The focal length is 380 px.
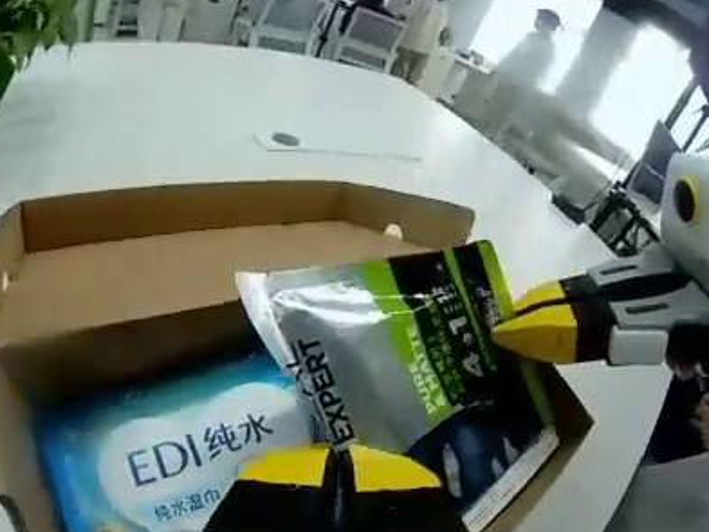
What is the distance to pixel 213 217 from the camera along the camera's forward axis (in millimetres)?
298

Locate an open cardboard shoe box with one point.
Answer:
(11, 403)

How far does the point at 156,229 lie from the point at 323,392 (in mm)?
218

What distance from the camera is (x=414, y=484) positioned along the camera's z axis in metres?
0.08

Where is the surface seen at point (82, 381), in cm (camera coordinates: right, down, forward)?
(-12.6, 5.4, 13.8)

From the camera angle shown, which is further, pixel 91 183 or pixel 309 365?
pixel 91 183

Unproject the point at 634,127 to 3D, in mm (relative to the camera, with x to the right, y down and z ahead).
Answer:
(3086, -1527, 3147)

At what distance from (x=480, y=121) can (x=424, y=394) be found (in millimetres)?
4721

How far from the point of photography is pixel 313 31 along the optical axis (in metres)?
2.31

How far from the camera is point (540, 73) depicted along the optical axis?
3.80 meters

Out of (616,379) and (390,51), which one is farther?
(390,51)

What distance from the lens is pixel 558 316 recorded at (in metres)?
0.17

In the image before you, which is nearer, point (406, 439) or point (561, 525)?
point (406, 439)

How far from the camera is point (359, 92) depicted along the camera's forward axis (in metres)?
0.85

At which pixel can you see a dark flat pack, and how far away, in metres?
(520, 435), 0.188 metres

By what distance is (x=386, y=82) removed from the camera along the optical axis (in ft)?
3.54

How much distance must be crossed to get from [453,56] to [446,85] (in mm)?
590

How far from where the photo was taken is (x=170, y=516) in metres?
0.13

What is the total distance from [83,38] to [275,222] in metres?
3.01
